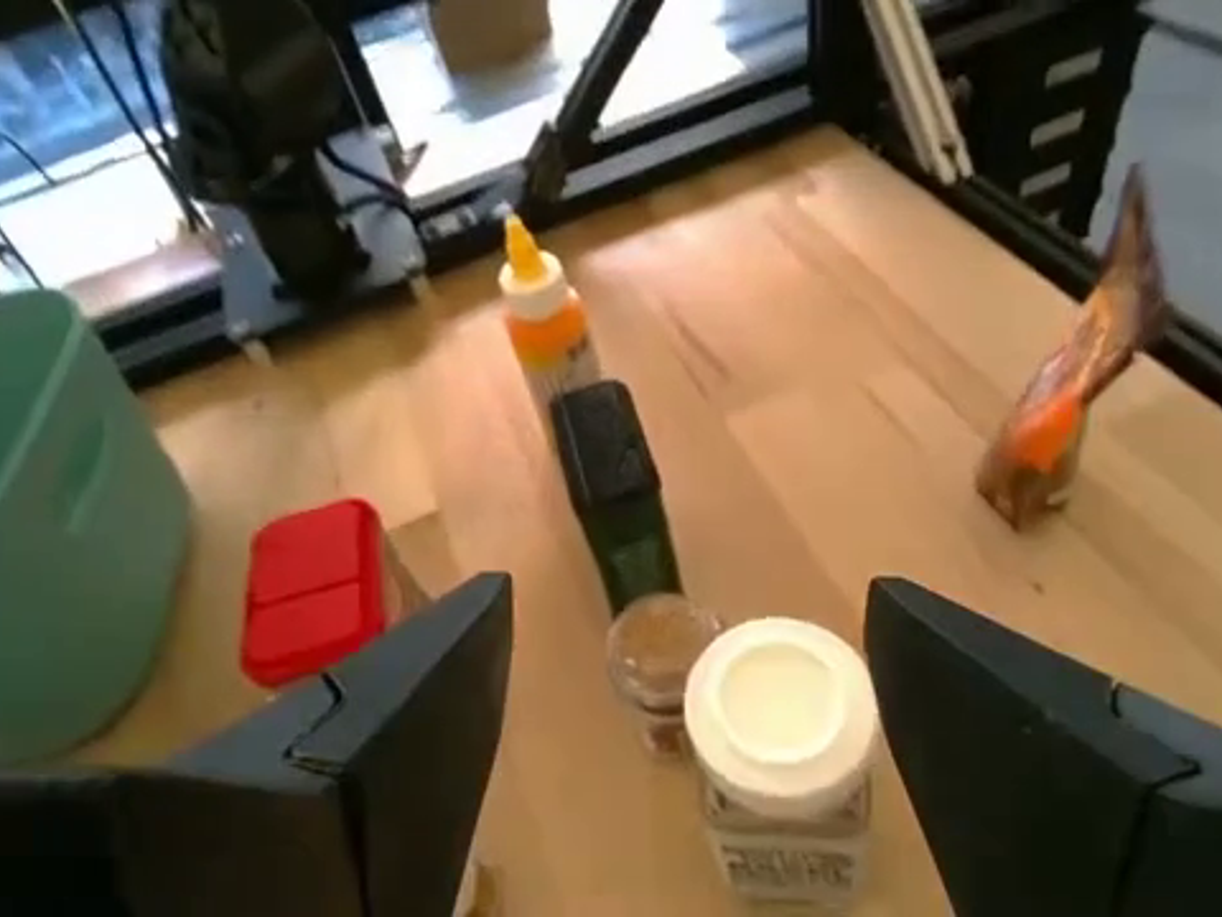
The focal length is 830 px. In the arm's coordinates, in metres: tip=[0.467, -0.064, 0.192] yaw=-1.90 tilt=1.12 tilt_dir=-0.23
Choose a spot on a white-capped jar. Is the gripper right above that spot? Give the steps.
White-capped jar: pixel (780, 727)
Spot straight below the gripper: below the image
Gap right in the image ≈ 0.012 m
Gap up in the image ≈ 0.024 m
Image right, in the arm's axes = (cos(yaw), sin(yaw)) = (cos(-1.90), sin(-1.90)) = (-0.323, -0.946)
Image up, in the arm's axes = (-sin(yaw), cos(yaw)) = (0.946, -0.323)
Move = gap right · image right + gap up · image up = 0.012 · (-0.323, -0.946) + 0.024 · (0.946, -0.323) = (0.019, -0.019) m
New position = tip + move = (0.467, -0.064) + (0.019, -0.019) = (0.486, -0.083) m
Distance to move = √(0.019² + (-0.019)²) = 0.027 m
Lined up (within 0.02 m)? 0.027 ≥ 0.02, so no
